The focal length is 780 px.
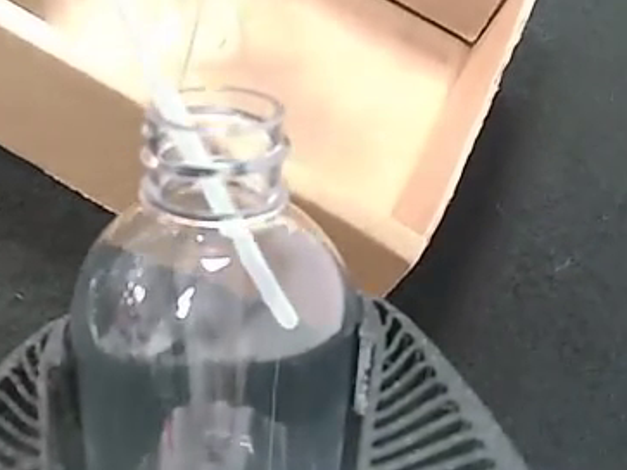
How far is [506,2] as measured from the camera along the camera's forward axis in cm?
29.1

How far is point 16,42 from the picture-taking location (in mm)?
189

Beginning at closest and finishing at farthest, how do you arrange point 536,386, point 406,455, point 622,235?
point 406,455 → point 536,386 → point 622,235

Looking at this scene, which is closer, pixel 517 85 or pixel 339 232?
pixel 339 232

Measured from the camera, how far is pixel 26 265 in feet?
0.68

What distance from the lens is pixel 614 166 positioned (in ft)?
0.99

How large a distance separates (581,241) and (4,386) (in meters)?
0.22

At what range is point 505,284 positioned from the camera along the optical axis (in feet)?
0.84

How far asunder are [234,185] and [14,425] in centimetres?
4.3

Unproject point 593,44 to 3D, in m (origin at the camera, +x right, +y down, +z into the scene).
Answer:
(0.117, -0.080, 0.342)

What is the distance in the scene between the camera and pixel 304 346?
4.15 inches

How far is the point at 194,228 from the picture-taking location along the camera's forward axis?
10.7cm

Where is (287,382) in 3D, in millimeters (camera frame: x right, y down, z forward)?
(-3, 20, 105)

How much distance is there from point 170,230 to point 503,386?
154 millimetres

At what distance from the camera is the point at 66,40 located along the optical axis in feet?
0.62

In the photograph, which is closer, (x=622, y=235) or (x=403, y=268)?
(x=403, y=268)

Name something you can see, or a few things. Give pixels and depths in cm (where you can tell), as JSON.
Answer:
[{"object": "thin dip tube", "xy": [202, 171], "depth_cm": 10.3}, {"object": "clear plastic bottle", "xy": [211, 398]}]

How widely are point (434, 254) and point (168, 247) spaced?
157mm
